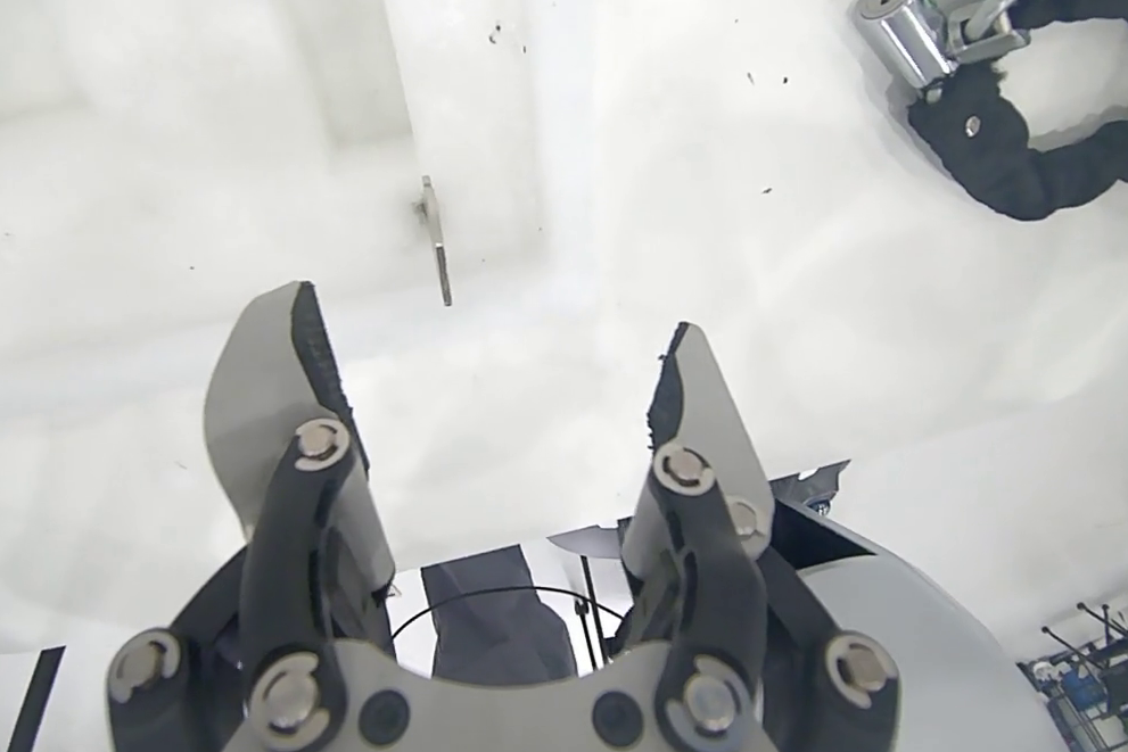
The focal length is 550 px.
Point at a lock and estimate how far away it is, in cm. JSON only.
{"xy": [917, 39], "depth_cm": 15.7}
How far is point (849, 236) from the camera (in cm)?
22.8
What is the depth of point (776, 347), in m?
0.269
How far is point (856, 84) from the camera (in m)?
0.182
